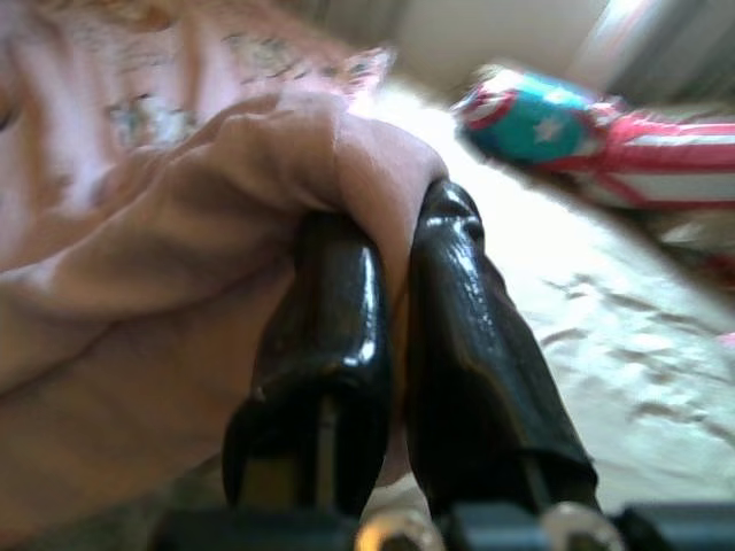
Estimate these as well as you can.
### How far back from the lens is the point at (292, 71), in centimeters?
Approx. 109.2 centimeters.

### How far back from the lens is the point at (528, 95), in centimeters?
Approx. 106.8 centimeters.

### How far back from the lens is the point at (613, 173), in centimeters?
Approx. 103.7 centimeters.

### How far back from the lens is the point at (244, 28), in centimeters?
Approx. 114.8 centimeters.

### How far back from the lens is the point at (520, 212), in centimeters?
Approx. 94.9 centimeters.

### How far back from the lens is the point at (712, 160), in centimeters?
Approx. 90.3 centimeters.

